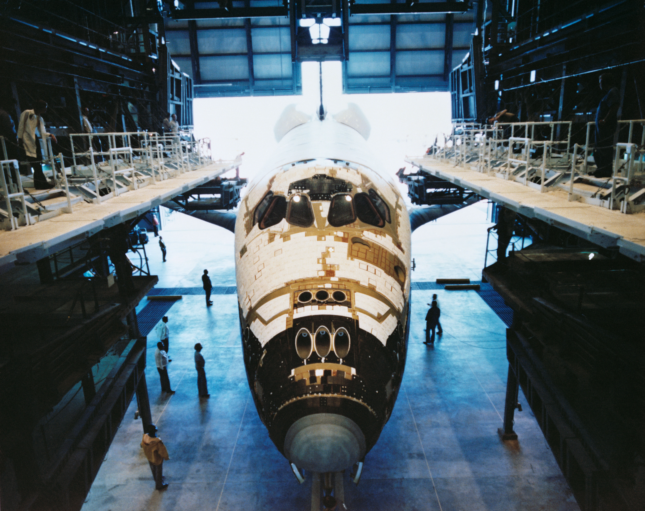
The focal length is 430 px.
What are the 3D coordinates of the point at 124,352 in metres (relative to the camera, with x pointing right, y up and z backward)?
(-4.36, -2.14, -9.48)

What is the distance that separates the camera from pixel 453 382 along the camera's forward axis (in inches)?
467

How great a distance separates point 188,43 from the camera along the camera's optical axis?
32781mm

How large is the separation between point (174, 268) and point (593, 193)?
20.3 meters

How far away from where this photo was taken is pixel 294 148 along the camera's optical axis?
9.96 metres

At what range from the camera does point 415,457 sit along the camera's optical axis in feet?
29.8

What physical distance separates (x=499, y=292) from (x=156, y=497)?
835cm

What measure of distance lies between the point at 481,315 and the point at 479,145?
8.08 meters

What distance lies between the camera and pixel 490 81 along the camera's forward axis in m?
23.4

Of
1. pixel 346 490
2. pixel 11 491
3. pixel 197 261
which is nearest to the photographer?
pixel 11 491

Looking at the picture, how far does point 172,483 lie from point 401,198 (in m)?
7.19

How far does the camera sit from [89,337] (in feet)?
23.6

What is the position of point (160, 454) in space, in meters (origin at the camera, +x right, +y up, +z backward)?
(-3.04, -3.74, -8.09)

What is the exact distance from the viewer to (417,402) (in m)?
11.0

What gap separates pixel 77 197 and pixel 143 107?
53.6 ft

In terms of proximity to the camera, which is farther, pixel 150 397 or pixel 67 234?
pixel 150 397

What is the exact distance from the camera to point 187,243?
28859 mm

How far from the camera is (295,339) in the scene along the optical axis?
4793 mm

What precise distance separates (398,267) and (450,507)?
15.8 ft

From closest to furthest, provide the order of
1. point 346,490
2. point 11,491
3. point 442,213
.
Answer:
point 11,491
point 346,490
point 442,213

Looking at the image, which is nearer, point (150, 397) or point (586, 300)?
point (586, 300)

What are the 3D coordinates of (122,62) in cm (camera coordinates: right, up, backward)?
(-904, 870, -1939)

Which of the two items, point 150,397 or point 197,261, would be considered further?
point 197,261
